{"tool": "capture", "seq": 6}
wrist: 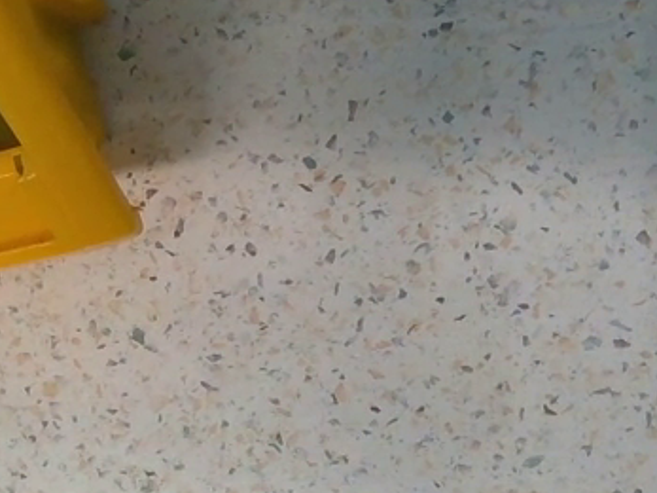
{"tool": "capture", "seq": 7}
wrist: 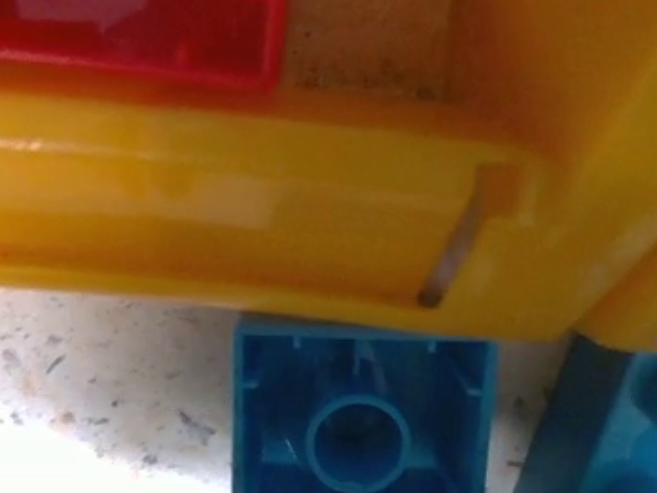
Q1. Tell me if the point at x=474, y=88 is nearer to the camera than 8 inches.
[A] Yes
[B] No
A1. [A] Yes

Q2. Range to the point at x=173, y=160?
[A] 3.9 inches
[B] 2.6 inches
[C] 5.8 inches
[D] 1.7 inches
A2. [B] 2.6 inches

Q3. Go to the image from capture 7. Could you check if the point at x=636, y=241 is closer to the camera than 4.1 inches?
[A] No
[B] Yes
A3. [B] Yes

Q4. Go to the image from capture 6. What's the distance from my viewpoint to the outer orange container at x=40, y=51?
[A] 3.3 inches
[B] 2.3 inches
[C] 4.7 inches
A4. [C] 4.7 inches

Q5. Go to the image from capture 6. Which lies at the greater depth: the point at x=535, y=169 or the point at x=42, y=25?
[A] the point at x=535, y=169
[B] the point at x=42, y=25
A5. [A] the point at x=535, y=169

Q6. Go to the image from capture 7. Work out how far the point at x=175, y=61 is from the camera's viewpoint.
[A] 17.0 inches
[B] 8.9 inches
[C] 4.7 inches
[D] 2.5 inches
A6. [D] 2.5 inches

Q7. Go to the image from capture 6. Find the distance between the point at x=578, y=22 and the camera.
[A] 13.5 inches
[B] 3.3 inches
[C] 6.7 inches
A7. [C] 6.7 inches

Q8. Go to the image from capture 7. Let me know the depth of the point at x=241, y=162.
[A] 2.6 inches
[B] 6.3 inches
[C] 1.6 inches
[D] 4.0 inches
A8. [A] 2.6 inches

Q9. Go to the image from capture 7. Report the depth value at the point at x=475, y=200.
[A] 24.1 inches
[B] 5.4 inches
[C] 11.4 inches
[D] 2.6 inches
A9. [D] 2.6 inches

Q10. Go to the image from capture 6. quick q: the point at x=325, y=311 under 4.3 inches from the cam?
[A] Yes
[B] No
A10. [B] No

